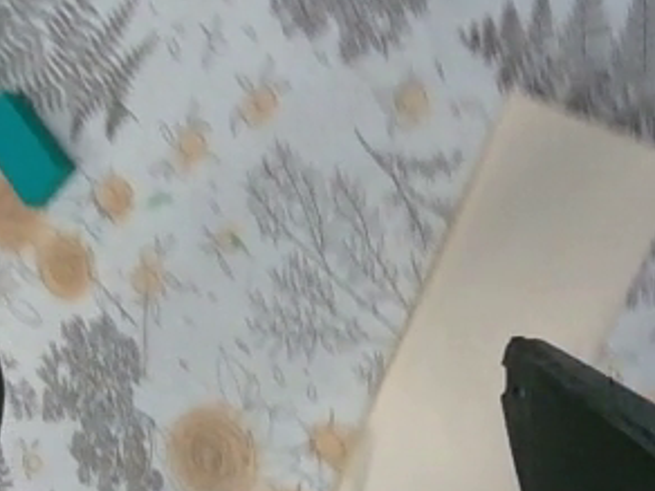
- Please tell me the depth of the surface at column 308, row 449 as seen from the camera. Answer in m.
= 0.378
- How much distance separates the camera from the surface at column 99, row 79 (m)?
= 0.414
- The surface at column 319, row 180 is how far from the camera (m)?
= 0.376
- In this picture, how far from the camera is the surface at column 653, row 335 (m)?
= 0.331
- Could you work out the distance between the surface at column 485, row 142 and the surface at column 173, row 353 (m)?
= 0.153
- what depth is the surface at column 173, row 353 at
Answer in m.
= 0.401
